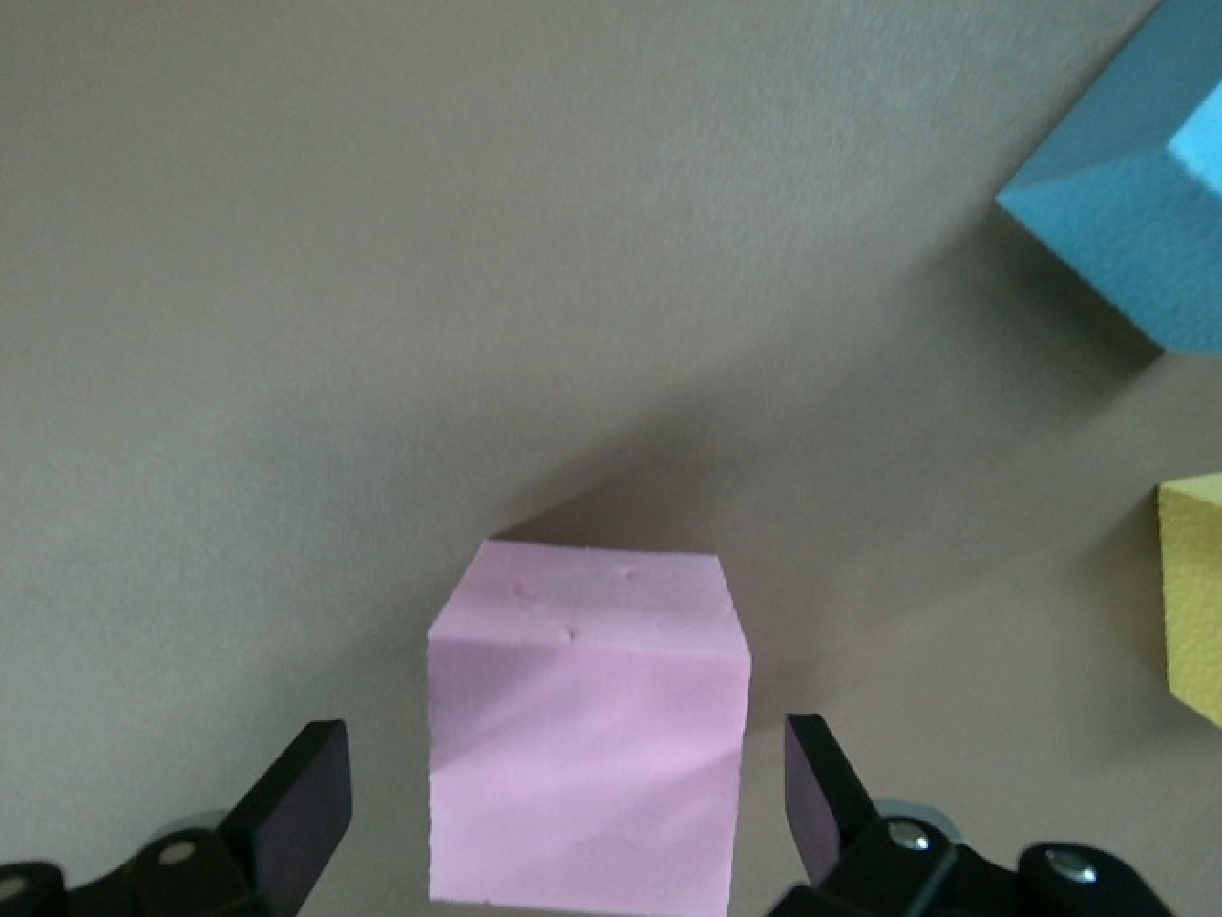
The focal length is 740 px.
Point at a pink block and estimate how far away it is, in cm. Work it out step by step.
Position in the image: (592, 669)
Opposite edges: (430, 719), (741, 739)
Span in pixels = √((741 - 430)² + (739 - 719)²) = 312 px
True span ≈ 5.9 cm
Distance = focal length × true span / span in pixels = 740 × 5.9 / 312 = 14.0 cm
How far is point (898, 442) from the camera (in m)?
0.189
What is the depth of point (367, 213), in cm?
18.2
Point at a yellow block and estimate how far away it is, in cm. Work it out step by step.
Position in the image: (1190, 505)
Opposite edges: (1190, 478), (1190, 705)
Span in pixels = 705 - 478 = 227 px
True span ≈ 6.0 cm
Distance = focal length × true span / span in pixels = 740 × 6.0 / 227 = 19.6 cm
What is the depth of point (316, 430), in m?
0.194
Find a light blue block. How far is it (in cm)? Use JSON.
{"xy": [1117, 191], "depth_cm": 14.1}
